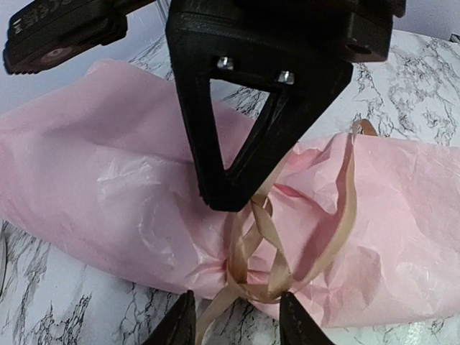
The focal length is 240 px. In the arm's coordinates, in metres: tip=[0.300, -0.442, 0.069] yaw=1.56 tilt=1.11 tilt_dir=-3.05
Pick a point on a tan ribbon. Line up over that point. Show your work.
Tan ribbon: pixel (237, 269)
Spot straight below the gripper: (256, 316)
Offset right in the picture ≈ -0.002 m
Offset up in the picture ≈ 0.020 m
Picture right, in the arm's axes = (cos(yaw), sin(yaw)) = (cos(1.56), sin(1.56)) = (0.011, 1.000)
Picture up, in the arm's axes = (-sin(yaw), cos(yaw)) = (-1.000, 0.011)
Move = offset right · picture right + offset up · picture up = -0.002 · (0.011, 1.000) + 0.020 · (-1.000, 0.011) = (-0.020, -0.002) m
New position = tip + move = (0.300, -0.442) + (-0.020, -0.002) = (0.280, -0.444) m
Distance to move = √((-0.020)² + (-0.002)²) = 0.02010 m
Lined up to begin with (within 0.02 m)? 0.02010 ≥ 0.02, so no
